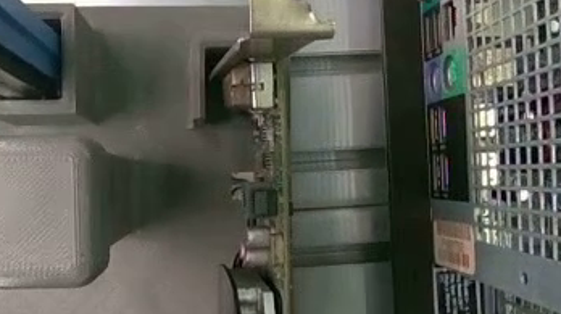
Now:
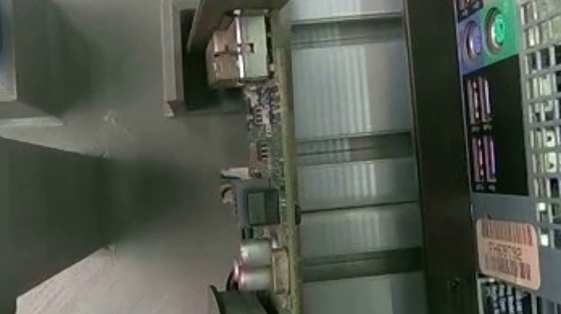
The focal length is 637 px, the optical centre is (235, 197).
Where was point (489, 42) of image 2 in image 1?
[446, 81]
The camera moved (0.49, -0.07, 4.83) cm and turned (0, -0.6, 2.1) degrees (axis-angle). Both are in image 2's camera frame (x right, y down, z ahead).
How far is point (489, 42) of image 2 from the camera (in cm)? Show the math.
Same point in image 1: (446, 81)
Lens distortion: small
With the camera's turn undone = (446, 81) rotated by (0, 0.6, -2.1) degrees = (449, 73)
Disparity in x = 449 - 489 = -40 px
Pixels from centre = 449 - 235 = 214 px
Depth = (focal length * move right - pixels from centre * move ahead) / disparity = (637 * 0.49 - 214 * 4.83) / (-40) = (312.13 - 1033.62) / (-40) = -721.49 / (-40) = 18.0 cm
